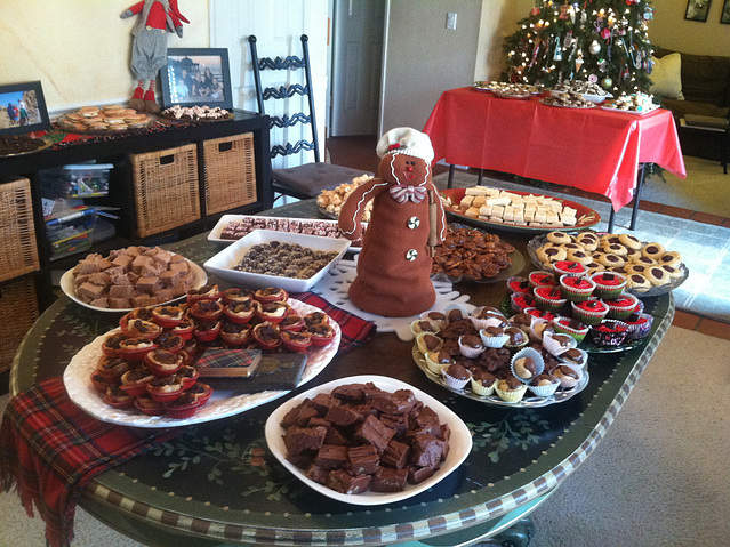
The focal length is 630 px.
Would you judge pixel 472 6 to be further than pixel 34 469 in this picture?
Yes

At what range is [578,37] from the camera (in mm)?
4557

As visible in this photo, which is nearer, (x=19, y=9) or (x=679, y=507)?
(x=679, y=507)

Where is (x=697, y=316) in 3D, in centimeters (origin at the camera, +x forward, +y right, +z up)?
(298, 157, -21)

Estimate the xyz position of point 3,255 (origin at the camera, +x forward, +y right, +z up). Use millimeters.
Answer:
(2124, -1215, 62)

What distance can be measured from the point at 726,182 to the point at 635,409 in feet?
13.0

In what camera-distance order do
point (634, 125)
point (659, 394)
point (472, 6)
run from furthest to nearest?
1. point (472, 6)
2. point (634, 125)
3. point (659, 394)

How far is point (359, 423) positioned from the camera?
91cm

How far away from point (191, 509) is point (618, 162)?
3191 mm

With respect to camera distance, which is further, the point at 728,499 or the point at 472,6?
the point at 472,6

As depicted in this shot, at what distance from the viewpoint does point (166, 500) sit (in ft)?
2.82

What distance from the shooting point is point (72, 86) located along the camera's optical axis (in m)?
2.68

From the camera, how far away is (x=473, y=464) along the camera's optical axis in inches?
37.7

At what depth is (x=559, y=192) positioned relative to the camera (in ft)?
16.0

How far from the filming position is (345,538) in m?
0.82

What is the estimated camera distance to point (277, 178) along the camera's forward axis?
3.19m

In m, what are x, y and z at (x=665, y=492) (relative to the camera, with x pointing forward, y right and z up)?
(1.90, 0.90, -0.66)

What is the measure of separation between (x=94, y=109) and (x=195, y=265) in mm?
1476

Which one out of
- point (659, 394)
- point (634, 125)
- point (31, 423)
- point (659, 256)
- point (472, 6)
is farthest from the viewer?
point (472, 6)

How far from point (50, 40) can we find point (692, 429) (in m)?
2.85

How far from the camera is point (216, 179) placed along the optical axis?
9.66 feet

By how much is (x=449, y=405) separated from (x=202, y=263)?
794 mm

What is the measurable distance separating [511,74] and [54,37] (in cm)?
355
